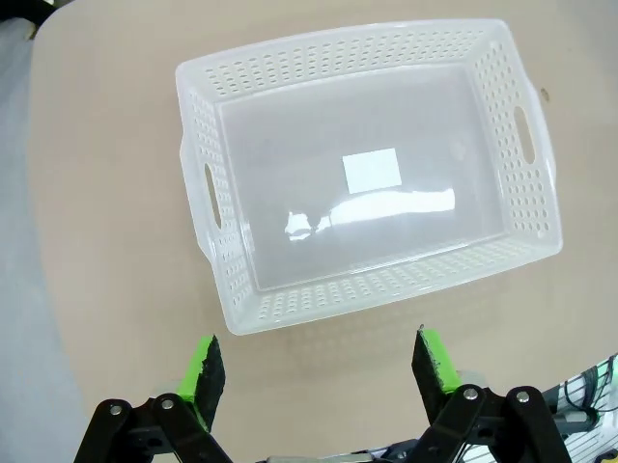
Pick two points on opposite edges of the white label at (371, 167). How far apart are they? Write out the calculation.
Actual size ≈ 3.6 cm
Edge pixels: (368, 151), (375, 189)
Size in the image = √((375 - 368)² + (189 - 151)²) = 39 px
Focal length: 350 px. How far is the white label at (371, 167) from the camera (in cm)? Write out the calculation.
Distance from the camera = focal length · actual size / size in the image = 350 · 3.6 / 39 = 32.3 cm
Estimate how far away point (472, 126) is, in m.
0.313
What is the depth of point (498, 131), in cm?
29.9
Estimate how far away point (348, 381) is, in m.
0.329
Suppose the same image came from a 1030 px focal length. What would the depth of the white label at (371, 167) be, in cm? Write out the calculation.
Distance from the camera = focal length · actual size / size in the image = 1030 · 3.6 / 39 = 95.1 cm
